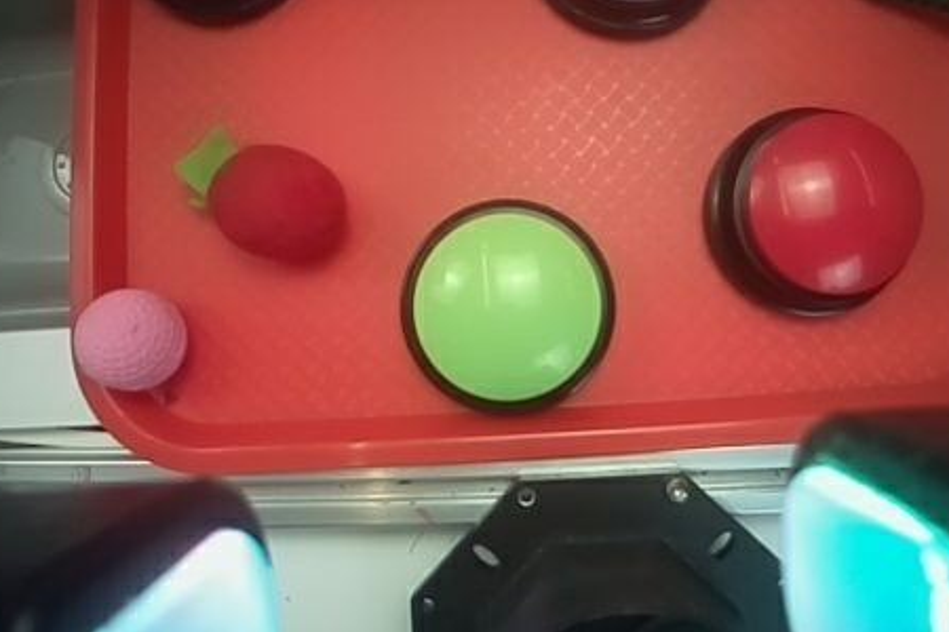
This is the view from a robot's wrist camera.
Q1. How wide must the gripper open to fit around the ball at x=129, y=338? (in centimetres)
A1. 4.1 cm

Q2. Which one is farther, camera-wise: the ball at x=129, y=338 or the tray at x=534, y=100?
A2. The tray

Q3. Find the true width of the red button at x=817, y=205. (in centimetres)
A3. 7.3 cm

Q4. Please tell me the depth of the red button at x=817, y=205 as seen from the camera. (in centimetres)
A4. 26.6 cm

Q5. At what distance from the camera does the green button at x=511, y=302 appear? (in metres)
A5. 0.266 m

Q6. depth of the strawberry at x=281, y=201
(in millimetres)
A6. 269 mm

